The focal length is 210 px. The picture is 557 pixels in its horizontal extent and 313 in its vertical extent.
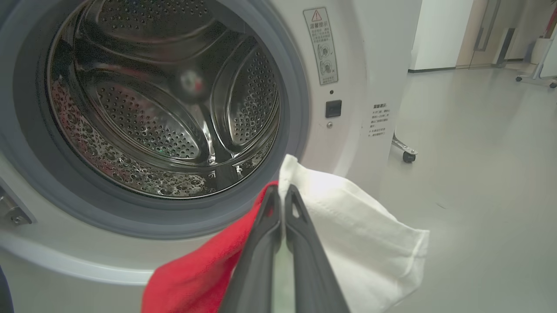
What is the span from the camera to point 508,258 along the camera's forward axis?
1.955 feet

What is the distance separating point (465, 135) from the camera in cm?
124.3

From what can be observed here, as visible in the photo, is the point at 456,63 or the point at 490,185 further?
the point at 456,63

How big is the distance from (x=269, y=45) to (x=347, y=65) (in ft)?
0.32

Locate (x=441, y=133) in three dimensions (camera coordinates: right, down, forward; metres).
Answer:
(0.990, -0.206, 1.282)

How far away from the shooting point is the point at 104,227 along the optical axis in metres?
0.27

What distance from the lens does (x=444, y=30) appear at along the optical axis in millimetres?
2542

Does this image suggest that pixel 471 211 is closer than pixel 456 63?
Yes

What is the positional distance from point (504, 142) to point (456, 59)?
238.1 centimetres

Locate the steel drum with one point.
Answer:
[165,100]

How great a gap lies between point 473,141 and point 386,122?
1.31 metres

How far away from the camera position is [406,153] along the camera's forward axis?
3.392 feet

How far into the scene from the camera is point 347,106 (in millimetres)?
277

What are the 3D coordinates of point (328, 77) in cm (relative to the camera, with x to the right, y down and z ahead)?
(5.9, -10.8, 25.7)

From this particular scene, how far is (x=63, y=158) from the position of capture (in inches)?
9.96

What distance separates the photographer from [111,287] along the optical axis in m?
0.32

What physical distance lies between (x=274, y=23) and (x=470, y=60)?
3985 millimetres

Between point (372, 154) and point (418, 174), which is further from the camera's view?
point (418, 174)
